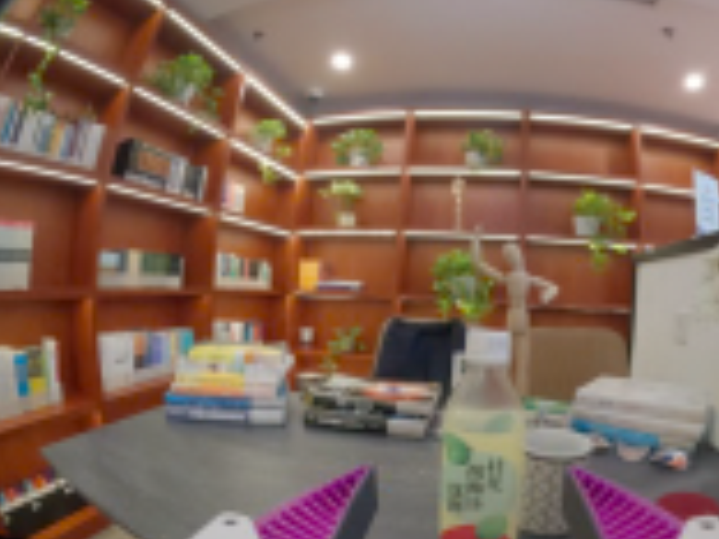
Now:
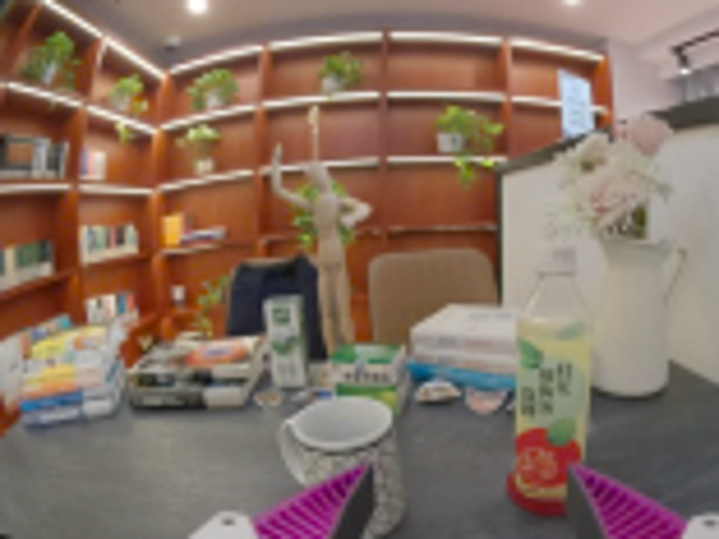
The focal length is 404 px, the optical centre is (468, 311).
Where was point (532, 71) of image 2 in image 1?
[660, 159]
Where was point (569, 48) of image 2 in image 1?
[692, 135]
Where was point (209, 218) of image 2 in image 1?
[347, 270]
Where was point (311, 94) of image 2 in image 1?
[455, 166]
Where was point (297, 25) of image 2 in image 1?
[441, 96]
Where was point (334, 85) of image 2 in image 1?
[477, 160]
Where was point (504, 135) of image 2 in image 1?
[636, 222]
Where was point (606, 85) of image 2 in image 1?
out of view
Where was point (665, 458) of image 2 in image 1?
out of view
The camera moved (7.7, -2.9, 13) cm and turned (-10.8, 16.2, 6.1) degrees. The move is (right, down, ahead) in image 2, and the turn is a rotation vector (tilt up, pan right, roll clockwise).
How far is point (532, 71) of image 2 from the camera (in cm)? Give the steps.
Same point in image 1: (660, 159)
Lens distortion: too large to triangulate
Depth by eye ≈ 250.3 cm
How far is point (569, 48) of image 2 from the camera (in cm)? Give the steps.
Same point in image 1: (692, 135)
Lens distortion: too large to triangulate
Depth by eye ≈ 235.0 cm
